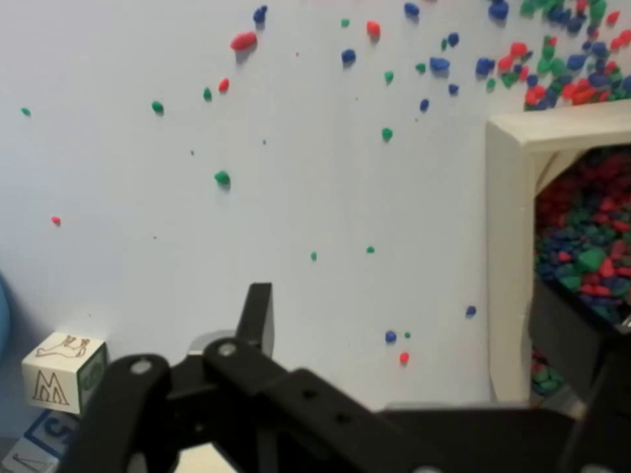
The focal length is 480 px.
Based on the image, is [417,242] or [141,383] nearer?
[141,383]

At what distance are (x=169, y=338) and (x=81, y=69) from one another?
0.143 meters

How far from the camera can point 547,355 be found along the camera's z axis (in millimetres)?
149

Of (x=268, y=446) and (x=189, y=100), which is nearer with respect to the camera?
(x=268, y=446)

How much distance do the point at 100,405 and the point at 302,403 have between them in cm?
4.1

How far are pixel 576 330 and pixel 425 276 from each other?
10.5cm

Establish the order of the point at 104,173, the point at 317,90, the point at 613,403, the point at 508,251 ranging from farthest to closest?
the point at 104,173
the point at 317,90
the point at 508,251
the point at 613,403

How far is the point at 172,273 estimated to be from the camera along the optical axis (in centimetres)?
25.2

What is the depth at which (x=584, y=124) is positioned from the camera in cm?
16.0

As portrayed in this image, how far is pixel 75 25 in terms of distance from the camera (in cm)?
21.1

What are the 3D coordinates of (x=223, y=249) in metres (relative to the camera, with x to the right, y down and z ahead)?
(-0.046, 0.007, 0.243)

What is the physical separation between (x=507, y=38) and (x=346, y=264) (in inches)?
4.73

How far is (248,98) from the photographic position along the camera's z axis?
8.43 inches

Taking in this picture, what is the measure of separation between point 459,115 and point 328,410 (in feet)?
0.515

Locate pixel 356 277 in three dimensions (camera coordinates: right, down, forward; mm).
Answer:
(20, 21, 240)

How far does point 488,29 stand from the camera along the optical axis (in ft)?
0.632

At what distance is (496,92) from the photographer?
0.201 meters

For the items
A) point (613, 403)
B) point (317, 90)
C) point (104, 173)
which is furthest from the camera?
point (104, 173)

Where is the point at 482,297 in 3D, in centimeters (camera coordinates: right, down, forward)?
(8.1, 3.0, 23.5)

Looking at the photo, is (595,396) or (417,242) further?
(417,242)

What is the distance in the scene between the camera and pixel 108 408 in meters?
0.094

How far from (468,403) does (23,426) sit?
27.5 centimetres

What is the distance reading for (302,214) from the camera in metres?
0.231
